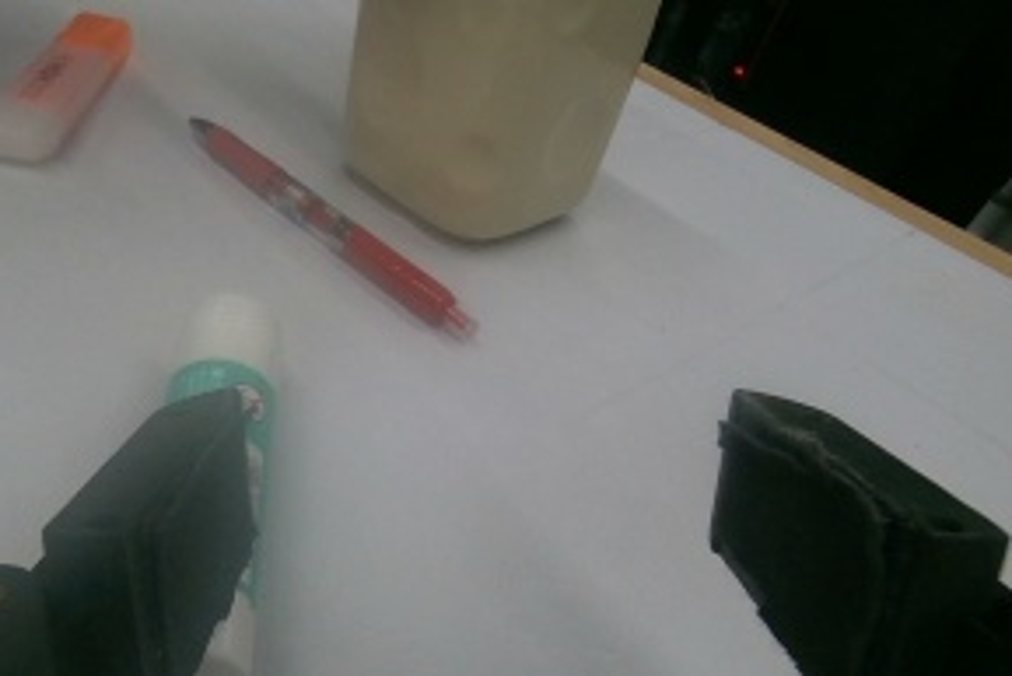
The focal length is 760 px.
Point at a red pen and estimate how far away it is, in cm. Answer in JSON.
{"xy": [383, 267], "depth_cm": 24.2}
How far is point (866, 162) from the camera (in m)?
1.513
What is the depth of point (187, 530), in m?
0.075
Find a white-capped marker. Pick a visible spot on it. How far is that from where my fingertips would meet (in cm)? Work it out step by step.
Where the fingertips would meet: at (482, 464), depth ≈ 11.2 cm
White-capped marker: at (29, 120), depth ≈ 25.1 cm
Forward = object depth - fingertip depth = 25.1 - 11.2 = 13.9 cm
Right of the fingertips ≈ -13.9 cm
Down from the fingertips ≈ -10.6 cm
Total distance = √(forward² + right² + down²) = √(13.9² + (-13.9)² + (-10.6)²) = 22.3 cm
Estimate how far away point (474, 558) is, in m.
0.175
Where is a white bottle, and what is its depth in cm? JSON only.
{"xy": [491, 78], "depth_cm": 22.9}
